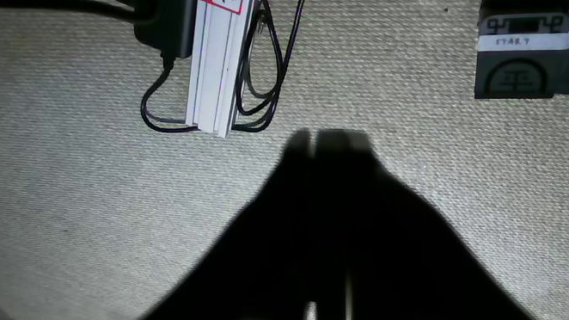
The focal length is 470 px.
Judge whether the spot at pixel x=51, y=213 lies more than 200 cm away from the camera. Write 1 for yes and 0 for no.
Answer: 0
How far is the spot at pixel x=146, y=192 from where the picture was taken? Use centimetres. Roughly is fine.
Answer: about 91 cm
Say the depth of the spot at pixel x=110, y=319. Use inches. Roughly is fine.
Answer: about 49 in
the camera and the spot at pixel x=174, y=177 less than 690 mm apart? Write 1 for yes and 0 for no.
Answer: 0
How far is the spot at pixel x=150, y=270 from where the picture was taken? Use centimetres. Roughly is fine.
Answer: about 107 cm
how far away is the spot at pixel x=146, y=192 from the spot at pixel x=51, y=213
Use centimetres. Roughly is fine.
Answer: about 26 cm
